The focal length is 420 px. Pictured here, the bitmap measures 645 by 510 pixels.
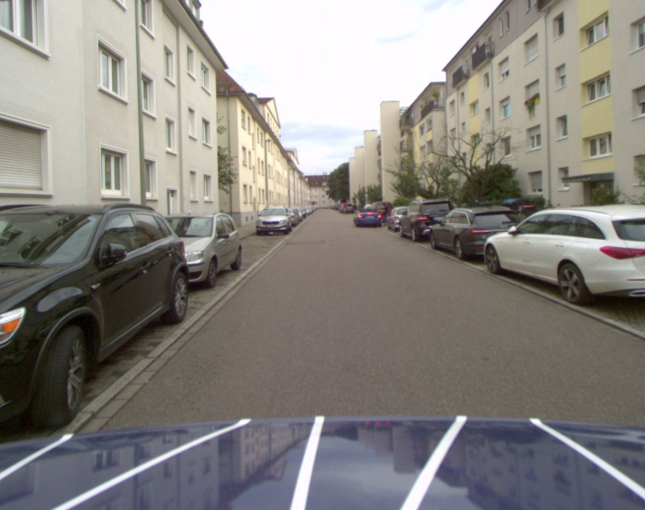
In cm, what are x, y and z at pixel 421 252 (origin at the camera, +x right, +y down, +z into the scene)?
(352, -13, 1501)

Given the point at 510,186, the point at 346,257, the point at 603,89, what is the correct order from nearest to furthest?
the point at 346,257, the point at 603,89, the point at 510,186

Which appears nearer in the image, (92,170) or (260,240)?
(92,170)

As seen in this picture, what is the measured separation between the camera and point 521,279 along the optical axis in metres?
8.11

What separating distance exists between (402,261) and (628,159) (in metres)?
12.5

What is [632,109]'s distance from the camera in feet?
55.7

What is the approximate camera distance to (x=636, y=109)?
16876 millimetres

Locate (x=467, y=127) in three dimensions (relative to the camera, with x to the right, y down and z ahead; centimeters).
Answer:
(1293, -1141, 3635)

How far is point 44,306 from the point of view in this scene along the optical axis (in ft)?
9.96

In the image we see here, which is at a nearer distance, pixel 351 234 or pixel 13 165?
pixel 13 165

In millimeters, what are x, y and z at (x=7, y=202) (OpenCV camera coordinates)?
(-6119, -1031, 8066)

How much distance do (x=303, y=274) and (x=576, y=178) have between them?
16.1m

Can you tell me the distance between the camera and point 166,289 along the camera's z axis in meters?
5.27

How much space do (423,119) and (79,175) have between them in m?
48.3

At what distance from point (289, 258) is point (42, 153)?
7197 mm

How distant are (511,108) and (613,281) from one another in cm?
2605

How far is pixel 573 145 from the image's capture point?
2122 centimetres

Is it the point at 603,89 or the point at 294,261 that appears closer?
the point at 294,261

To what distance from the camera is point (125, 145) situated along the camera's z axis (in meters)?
13.2

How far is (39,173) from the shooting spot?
914 centimetres

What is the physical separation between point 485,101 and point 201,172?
914 inches

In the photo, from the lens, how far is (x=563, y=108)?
861 inches

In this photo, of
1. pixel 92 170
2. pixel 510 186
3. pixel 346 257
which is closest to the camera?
pixel 92 170
